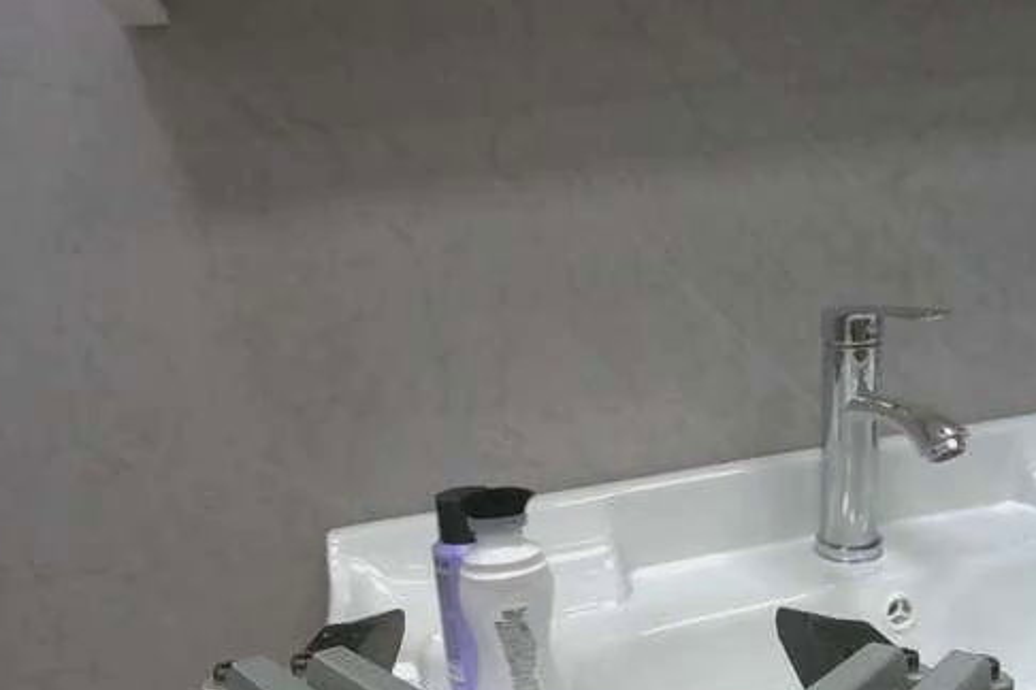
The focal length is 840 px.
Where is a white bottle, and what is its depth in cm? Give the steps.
Location: (506, 571)
Opposite edges: (460, 596), (552, 591)
Apparent size = √((552 - 460)² + (596 - 591)²) = 92 px
Real size ≈ 4.3 cm
Depth = focal length · real size / apparent size = 840 · 4.3 / 92 = 39.3 cm
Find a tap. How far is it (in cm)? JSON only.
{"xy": [855, 407], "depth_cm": 60.3}
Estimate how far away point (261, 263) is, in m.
0.584
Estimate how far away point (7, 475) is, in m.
0.572
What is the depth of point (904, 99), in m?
0.667
